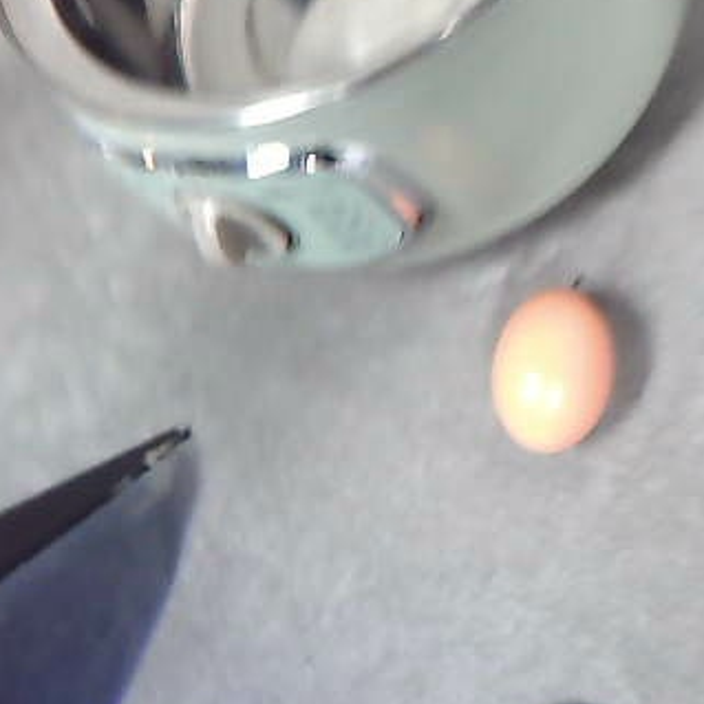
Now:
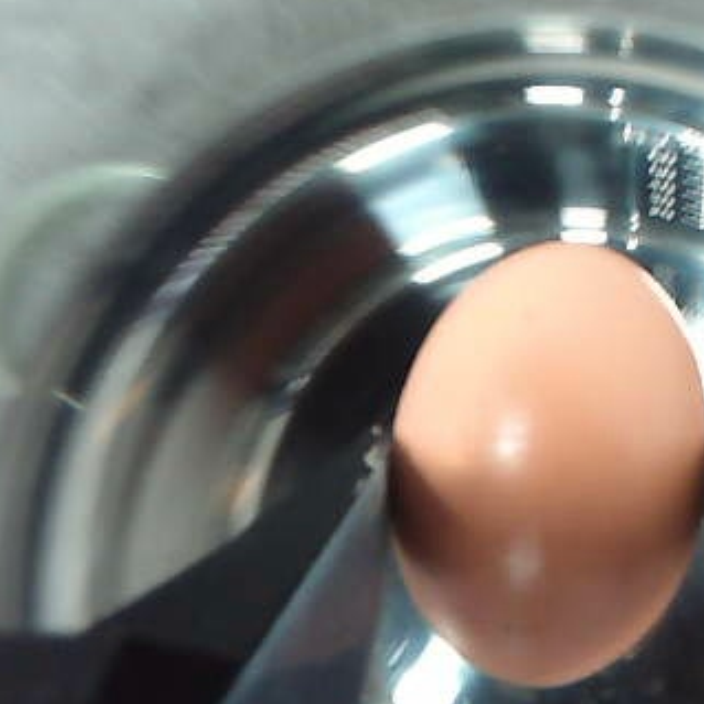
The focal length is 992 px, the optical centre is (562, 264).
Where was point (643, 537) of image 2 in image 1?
moved
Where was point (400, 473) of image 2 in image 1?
on the gripper
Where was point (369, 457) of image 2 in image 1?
on the gripper
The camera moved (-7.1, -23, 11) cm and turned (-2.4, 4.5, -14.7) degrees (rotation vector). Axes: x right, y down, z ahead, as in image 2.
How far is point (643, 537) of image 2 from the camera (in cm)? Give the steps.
Match in image 1: it moved, so can't triangulate
Estimated depth ≈ 11.4 cm
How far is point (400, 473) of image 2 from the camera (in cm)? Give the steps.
Match in image 1: it moves with the camera, so can't triangulate
Estimated depth ≈ 12.2 cm
